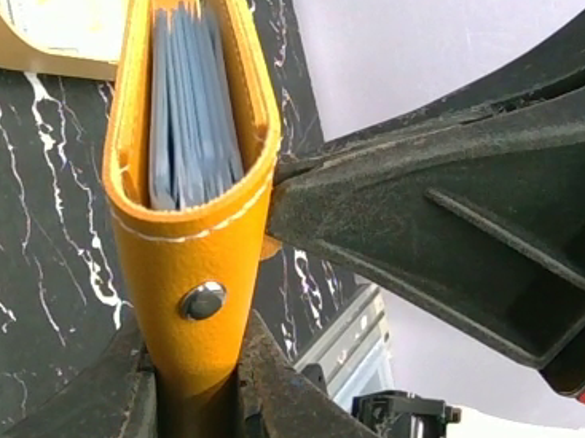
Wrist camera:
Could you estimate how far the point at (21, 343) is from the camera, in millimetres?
354
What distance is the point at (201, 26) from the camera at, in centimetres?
12.0
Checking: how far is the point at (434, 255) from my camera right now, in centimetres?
16.3
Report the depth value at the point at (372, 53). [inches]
29.5
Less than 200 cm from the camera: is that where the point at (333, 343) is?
yep
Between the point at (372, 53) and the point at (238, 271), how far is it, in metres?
0.687
